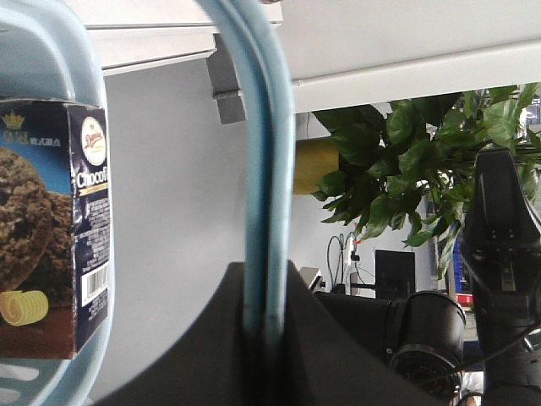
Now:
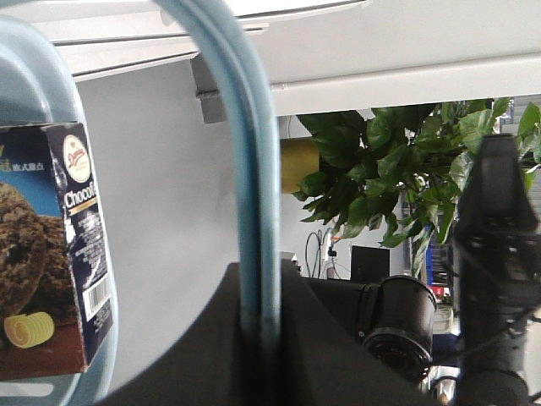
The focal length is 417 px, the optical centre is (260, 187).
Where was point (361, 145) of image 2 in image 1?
[381, 143]
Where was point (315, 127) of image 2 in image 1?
[333, 125]
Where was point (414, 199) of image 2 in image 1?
[439, 197]
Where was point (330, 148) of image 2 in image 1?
[350, 146]
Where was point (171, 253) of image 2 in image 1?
[189, 253]
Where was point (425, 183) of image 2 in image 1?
[449, 179]
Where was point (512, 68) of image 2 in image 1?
[537, 53]
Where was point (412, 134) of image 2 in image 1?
[434, 129]
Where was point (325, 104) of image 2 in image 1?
[343, 99]
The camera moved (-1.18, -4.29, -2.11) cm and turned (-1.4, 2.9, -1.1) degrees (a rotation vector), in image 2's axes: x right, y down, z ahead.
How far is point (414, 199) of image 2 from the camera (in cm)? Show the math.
In image 1: (439, 197)
Lens distortion: small
With the camera's turn undone = (439, 197) rotated by (1.4, -2.9, 1.1) degrees = (414, 190)
Parallax in y = 190 − 199 = -9 px, too small to triangulate
Depth ≈ 176.8 cm
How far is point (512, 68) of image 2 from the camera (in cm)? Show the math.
In image 1: (537, 53)
Lens distortion: small
With the camera's turn undone = (537, 53) rotated by (1.4, -2.9, 1.1) degrees = (512, 51)
Parallax in y = 51 − 68 = -17 px
Pixels from centre = 51 − 187 = -136 px
Depth = (focal length × move down − pixels from centre × move ahead) ÷ parallax = (417 × (-4.29) − (-136) × (-2.11)) ÷ (-17) = (-1788.93 − 286.96) ÷ (-17) = -2075.89 ÷ (-17) = 122.1 cm
